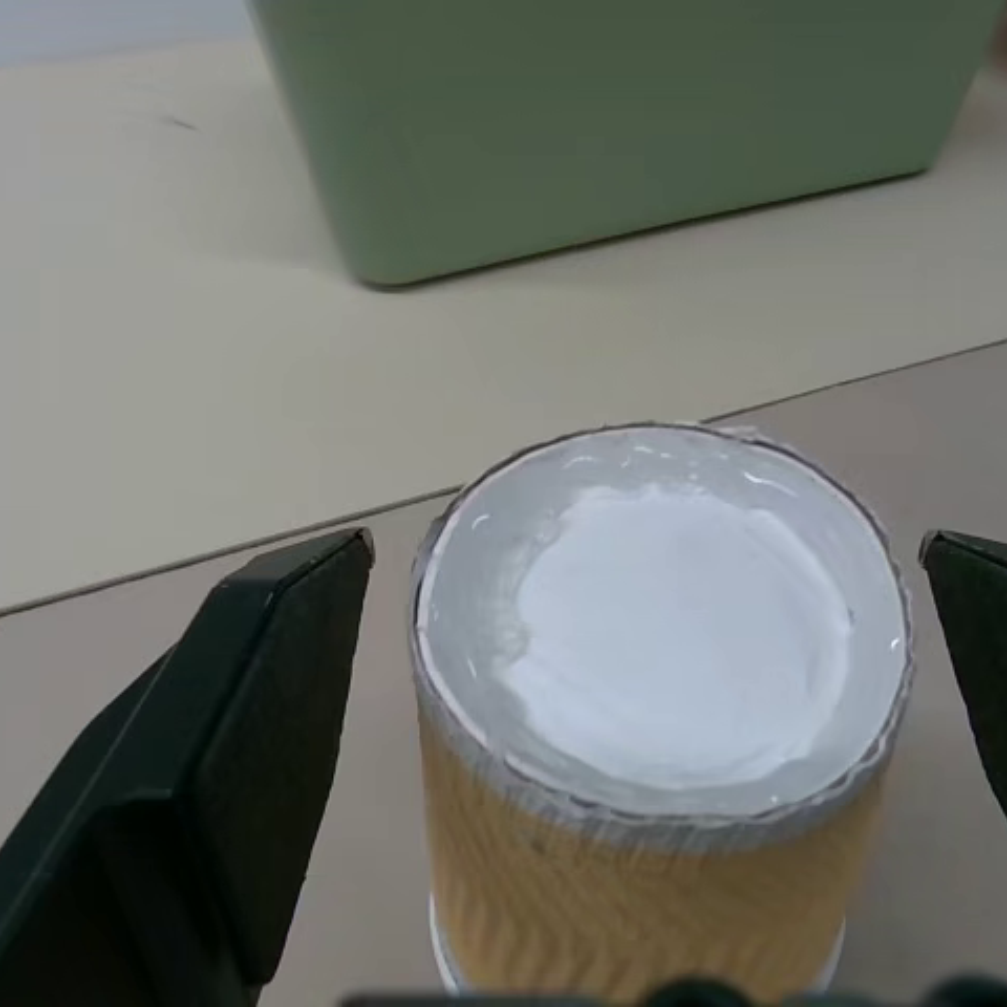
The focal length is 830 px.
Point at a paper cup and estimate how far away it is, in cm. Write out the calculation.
Position in the image: (592, 880)
Edge pixels: (421, 709), (901, 715)
Size in pixels = √((901 − 421)² + (715 − 709)²) = 480 px
Physical size ≈ 4.4 cm
Depth = focal length × physical size ÷ size in pixels = 830 × 4.4 ÷ 480 = 7.6 cm
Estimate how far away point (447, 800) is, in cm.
7.9
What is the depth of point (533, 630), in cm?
8.2
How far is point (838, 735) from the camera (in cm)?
7.3
